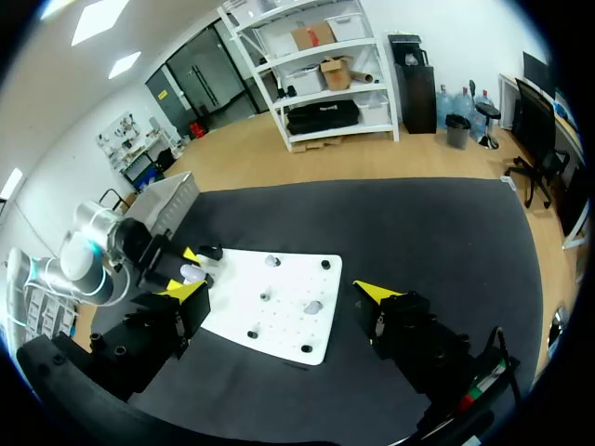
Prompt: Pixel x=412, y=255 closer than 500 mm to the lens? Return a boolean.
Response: true

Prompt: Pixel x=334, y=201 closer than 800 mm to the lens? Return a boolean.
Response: true

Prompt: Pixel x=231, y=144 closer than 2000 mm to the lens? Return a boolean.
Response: false

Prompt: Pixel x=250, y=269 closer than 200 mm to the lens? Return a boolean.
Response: false

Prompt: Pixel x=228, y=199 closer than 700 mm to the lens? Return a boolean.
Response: true

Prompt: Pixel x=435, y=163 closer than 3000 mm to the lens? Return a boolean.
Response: true

